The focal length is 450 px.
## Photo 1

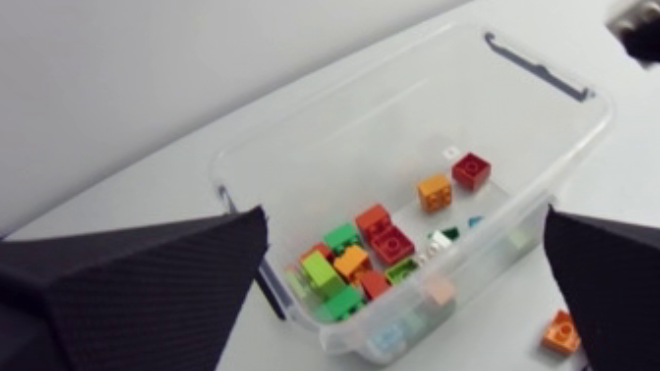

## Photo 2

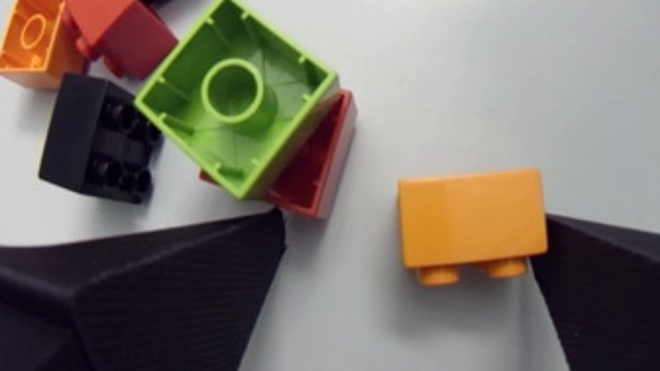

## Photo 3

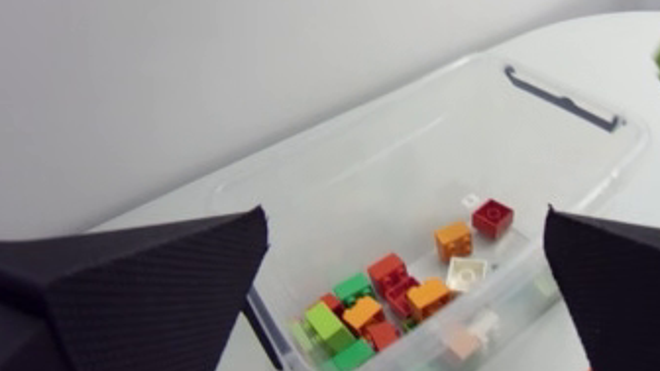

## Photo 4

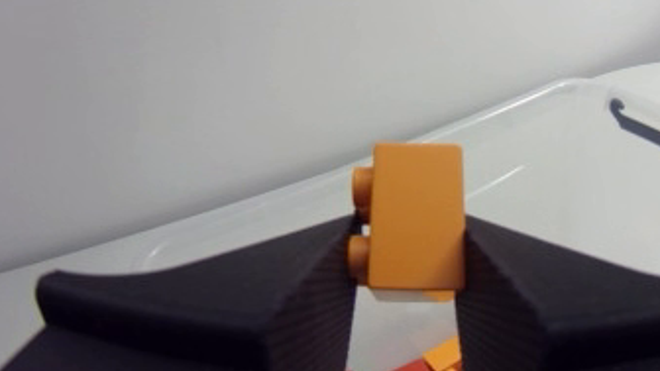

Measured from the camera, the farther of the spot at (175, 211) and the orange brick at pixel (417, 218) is the spot at (175, 211).
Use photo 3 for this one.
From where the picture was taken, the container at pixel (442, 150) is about 0.399 m away.
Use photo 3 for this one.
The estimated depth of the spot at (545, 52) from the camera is 0.675 m.
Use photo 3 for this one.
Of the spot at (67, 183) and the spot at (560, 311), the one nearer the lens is the spot at (560, 311).
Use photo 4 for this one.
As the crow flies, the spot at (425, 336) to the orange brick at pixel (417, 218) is 0.206 m.
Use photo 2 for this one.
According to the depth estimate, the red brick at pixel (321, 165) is 0.109 m from the camera.
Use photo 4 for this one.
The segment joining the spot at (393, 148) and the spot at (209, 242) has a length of 0.125 m.
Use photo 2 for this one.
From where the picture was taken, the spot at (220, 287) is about 0.084 m away.
